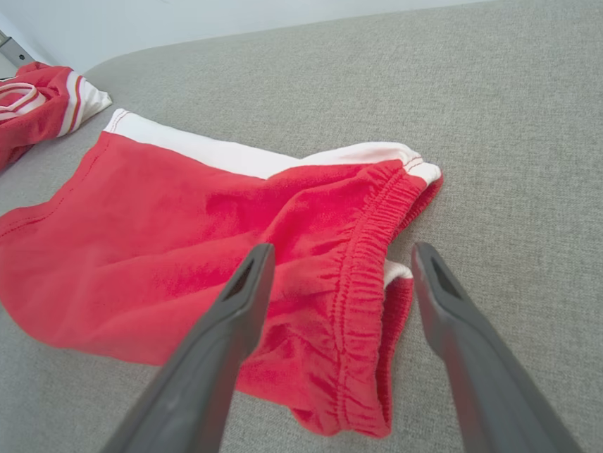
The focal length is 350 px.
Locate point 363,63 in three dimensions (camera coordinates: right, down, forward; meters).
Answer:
(0.048, -0.127, 0.259)

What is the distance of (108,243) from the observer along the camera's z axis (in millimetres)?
240

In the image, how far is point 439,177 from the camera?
0.520ft

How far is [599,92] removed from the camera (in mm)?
163

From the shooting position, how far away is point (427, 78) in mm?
220

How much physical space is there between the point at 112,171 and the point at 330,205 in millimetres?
198

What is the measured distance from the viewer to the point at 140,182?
0.255 metres

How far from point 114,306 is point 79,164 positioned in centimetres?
16.7

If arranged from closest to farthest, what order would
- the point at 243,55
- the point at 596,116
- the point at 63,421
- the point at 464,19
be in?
1. the point at 596,116
2. the point at 63,421
3. the point at 464,19
4. the point at 243,55

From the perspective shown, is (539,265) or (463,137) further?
(463,137)

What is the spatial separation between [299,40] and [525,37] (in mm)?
199

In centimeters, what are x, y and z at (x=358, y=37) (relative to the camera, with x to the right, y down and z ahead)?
(5.0, -16.6, 29.3)

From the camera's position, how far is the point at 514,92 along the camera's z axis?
18.4 cm

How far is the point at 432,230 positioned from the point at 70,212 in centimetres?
25.4

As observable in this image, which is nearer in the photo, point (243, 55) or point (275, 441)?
point (275, 441)

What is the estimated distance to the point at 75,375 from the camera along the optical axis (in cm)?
21.6

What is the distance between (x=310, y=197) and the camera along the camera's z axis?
0.525 ft

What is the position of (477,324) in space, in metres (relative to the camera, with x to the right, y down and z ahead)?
(0.038, 0.021, 0.071)

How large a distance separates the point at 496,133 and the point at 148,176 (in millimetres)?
223

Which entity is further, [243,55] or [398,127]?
[243,55]

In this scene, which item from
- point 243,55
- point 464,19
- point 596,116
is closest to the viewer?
point 596,116

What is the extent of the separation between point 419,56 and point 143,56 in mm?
390

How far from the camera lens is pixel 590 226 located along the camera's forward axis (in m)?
0.130
